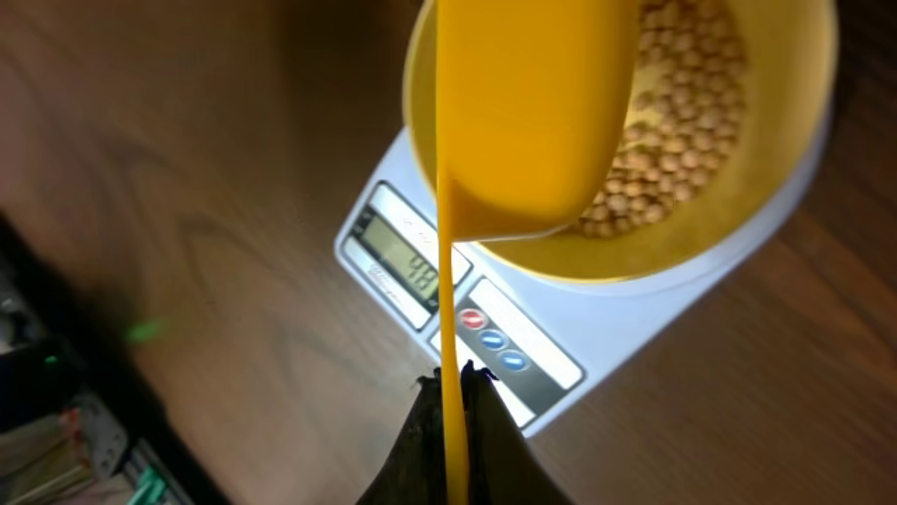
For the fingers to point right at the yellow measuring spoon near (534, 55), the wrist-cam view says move up.
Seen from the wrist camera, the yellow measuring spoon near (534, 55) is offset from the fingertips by 0.7 inches to the right.
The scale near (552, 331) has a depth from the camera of 8.4 inches.
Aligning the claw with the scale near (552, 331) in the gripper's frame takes 2.0 inches to the right and 2.0 inches down.
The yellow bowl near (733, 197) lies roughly 5.1 inches from the fingertips.
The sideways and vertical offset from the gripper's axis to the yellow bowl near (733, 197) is 4.0 inches to the right and 0.9 inches up.
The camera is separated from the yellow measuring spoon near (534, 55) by 3.6 inches.
